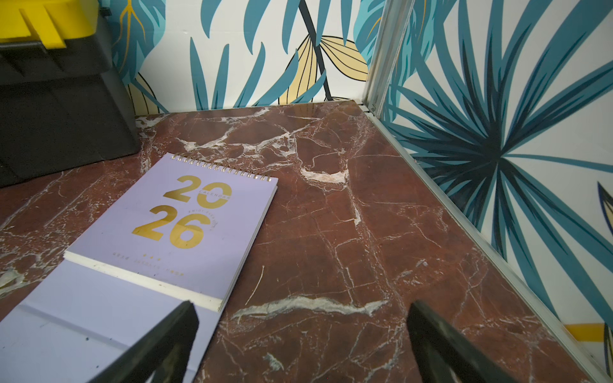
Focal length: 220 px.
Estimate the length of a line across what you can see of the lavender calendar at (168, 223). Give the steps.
Actual size ≈ 14.4 cm
Opposite edges: (147, 287), (191, 159)
Apparent size = √((191 - 147)² + (287 - 159)²) = 135 px
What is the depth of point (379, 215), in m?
0.250
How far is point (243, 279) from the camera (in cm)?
19.5
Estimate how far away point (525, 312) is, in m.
0.189
